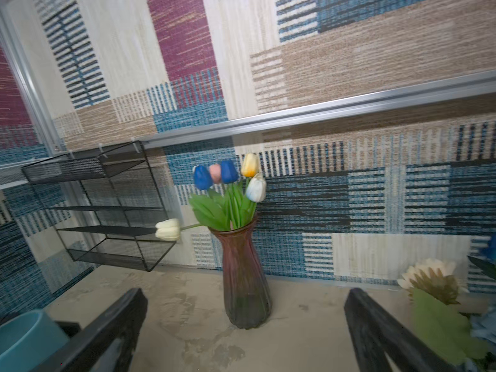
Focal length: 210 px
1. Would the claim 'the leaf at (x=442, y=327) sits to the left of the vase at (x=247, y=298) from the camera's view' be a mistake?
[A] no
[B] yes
[B] yes
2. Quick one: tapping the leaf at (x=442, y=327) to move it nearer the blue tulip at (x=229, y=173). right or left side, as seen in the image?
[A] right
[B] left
[A] right
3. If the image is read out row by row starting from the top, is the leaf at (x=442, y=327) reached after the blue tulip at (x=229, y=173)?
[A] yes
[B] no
[A] yes
